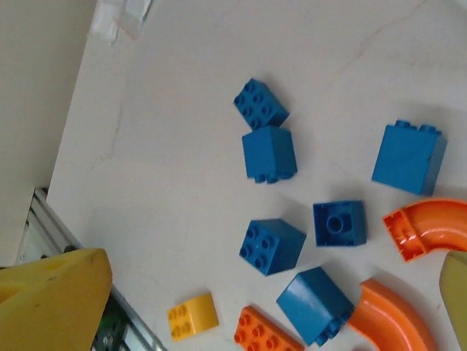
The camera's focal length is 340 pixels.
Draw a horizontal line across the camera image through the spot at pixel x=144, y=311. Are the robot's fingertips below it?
No.

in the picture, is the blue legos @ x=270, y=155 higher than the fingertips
Yes.

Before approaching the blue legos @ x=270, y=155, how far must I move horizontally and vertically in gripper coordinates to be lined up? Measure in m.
Shift 0.003 metres to the left and 0.057 metres down.

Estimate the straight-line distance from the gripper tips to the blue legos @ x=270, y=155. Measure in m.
Around 0.180 metres to the blue legos @ x=270, y=155.

